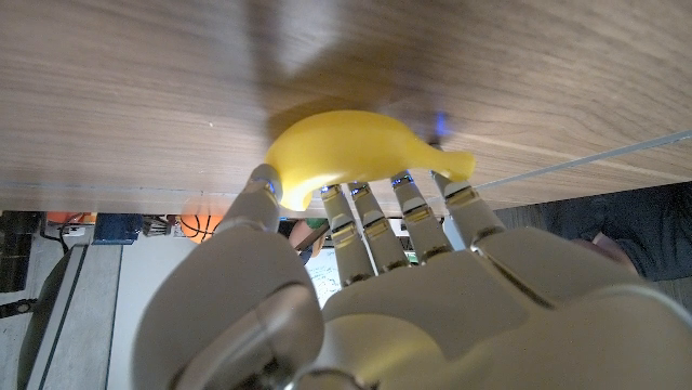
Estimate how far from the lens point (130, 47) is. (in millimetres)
89 mm
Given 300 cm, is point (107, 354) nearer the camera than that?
yes
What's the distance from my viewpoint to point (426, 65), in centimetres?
9.9 cm
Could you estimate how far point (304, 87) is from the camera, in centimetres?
11.2 cm
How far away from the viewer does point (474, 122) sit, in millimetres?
146 mm
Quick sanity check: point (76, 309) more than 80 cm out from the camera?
yes
